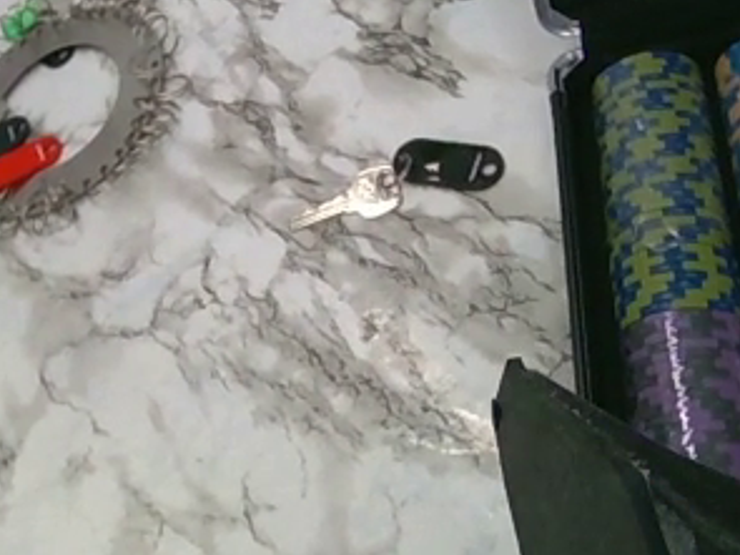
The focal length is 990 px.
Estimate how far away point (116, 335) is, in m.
0.457
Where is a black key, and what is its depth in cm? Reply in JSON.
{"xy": [430, 164], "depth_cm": 42.4}
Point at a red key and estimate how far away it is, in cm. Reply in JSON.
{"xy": [28, 159], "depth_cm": 53.2}
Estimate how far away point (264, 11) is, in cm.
51.8
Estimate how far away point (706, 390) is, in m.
0.289
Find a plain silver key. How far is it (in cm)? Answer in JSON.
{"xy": [375, 194], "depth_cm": 43.2}
